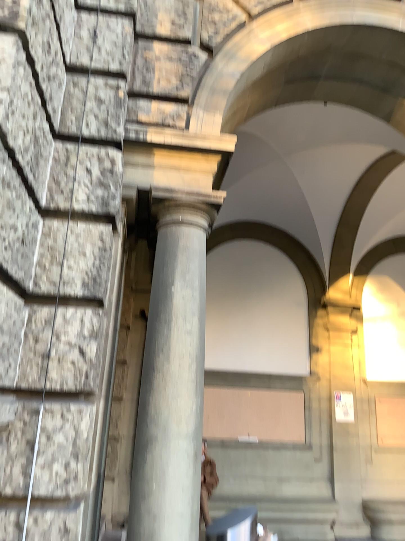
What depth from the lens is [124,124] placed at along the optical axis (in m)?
2.90

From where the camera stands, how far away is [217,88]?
3.31 m

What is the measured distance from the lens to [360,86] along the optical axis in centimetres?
443

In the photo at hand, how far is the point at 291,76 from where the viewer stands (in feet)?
14.1

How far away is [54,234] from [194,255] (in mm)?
879

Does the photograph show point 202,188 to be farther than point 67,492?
Yes

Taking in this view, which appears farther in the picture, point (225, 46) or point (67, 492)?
point (225, 46)

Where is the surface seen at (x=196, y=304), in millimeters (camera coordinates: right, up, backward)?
(-35, -249, -2832)

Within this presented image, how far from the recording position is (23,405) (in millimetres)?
2250

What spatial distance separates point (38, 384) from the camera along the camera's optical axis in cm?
232

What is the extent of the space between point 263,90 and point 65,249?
8.58 feet

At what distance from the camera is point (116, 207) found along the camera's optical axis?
275 cm

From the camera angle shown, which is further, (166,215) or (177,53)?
(177,53)

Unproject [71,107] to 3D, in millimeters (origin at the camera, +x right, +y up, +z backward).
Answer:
(-823, 992, -2846)

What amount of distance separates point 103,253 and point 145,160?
0.76 meters

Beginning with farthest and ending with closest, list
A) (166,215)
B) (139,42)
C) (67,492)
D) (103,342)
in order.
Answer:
(139,42), (166,215), (103,342), (67,492)

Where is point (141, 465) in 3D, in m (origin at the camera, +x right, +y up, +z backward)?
(-0.35, -1.15, -2.59)

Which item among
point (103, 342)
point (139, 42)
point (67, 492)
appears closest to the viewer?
point (67, 492)

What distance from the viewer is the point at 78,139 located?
2754 millimetres

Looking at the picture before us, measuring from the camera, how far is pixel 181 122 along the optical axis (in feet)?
10.3

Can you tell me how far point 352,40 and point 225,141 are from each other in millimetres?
1676

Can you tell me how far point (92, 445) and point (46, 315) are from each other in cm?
73

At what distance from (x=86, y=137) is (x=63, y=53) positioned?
0.63 metres
